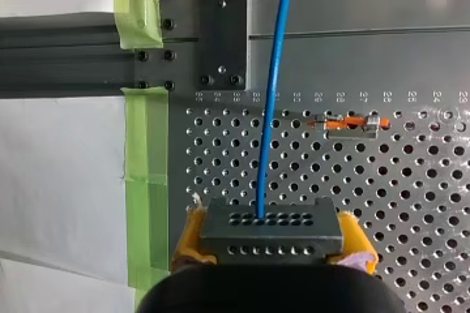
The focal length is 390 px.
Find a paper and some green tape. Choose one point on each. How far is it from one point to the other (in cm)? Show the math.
Paper: at (56, 137), depth: about 44.6 cm
Green tape: at (141, 21), depth: about 39.5 cm
Offset in the image plane: about 15.9 cm
Depth offset = 44.6 - 39.5 = 5.1 cm
Distance = sqrt(offset in the image plane^2 + depth offset^2) = sqrt(15.9^2 + 5.1^2) = 16.7 cm
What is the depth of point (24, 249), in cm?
48.3
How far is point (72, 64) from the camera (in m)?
0.44
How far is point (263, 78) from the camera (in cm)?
37.3
